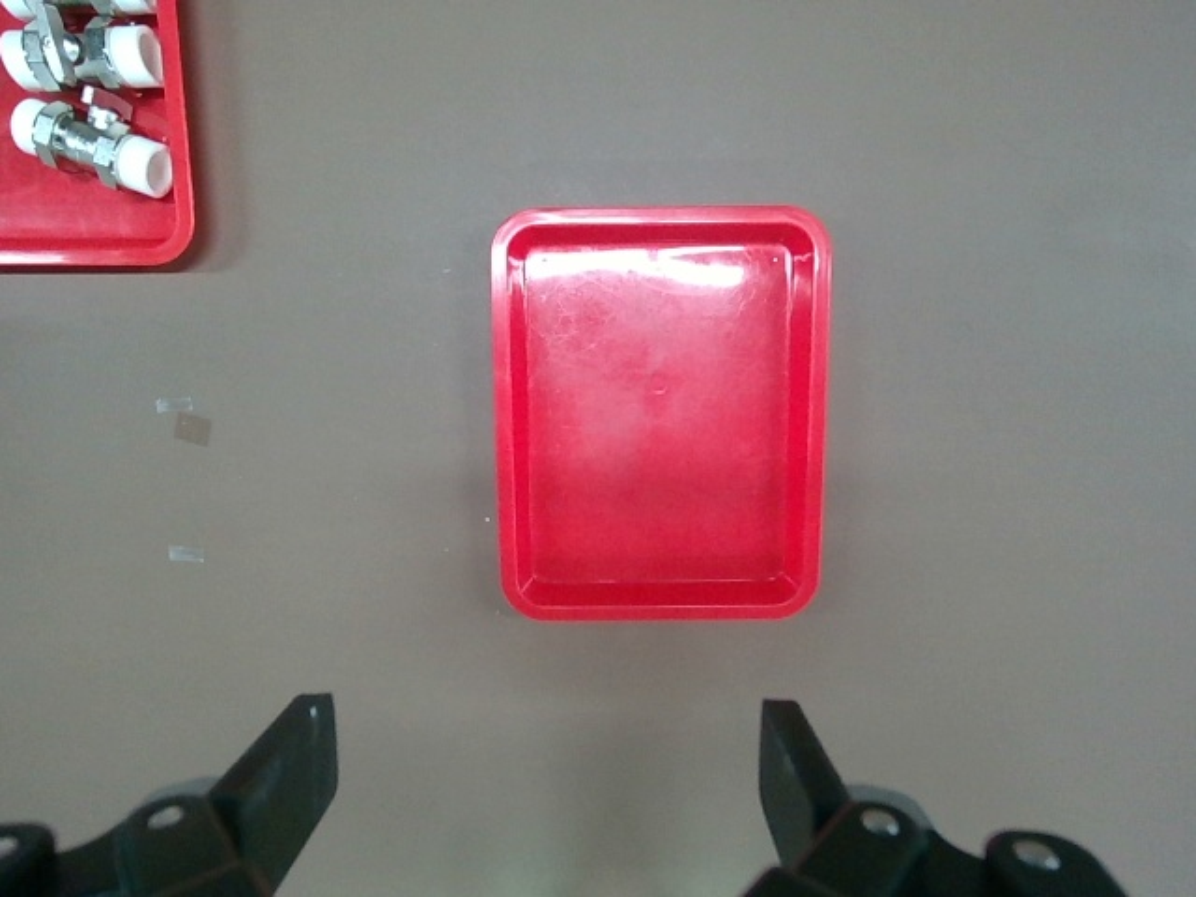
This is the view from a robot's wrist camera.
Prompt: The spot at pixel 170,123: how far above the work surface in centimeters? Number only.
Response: 2.6

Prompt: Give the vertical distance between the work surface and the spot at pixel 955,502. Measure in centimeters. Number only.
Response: 0.0

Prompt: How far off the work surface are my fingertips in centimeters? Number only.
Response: 45.2

